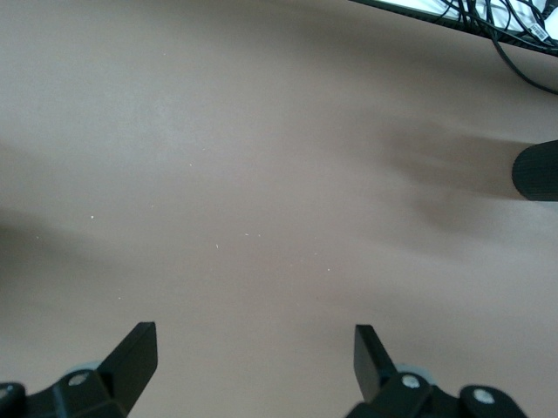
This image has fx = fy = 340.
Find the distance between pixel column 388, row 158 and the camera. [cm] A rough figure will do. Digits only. 56
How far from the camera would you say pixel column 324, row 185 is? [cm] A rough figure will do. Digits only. 56
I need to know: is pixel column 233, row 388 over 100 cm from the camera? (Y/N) N
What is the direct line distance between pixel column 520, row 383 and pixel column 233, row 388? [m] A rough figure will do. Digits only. 0.50
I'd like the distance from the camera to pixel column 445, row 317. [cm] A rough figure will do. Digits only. 57
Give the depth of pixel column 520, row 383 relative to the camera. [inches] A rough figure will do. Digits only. 23
